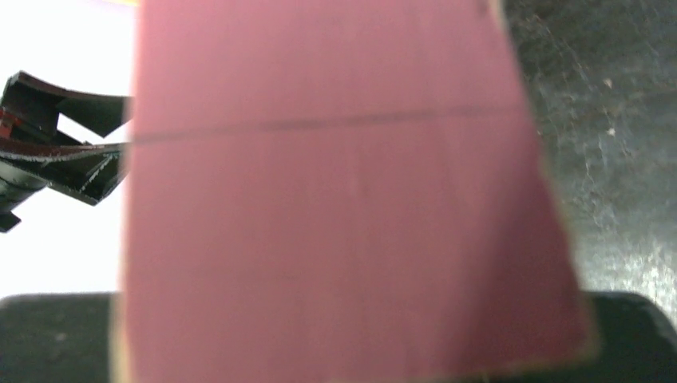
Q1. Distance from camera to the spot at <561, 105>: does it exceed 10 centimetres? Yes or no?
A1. yes

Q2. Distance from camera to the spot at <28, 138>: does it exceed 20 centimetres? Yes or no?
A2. yes

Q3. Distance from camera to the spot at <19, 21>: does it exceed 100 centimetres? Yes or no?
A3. no

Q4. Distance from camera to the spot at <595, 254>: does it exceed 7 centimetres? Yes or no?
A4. yes

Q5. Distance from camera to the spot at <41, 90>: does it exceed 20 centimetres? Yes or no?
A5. yes

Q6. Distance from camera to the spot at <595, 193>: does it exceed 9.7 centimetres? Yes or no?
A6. yes

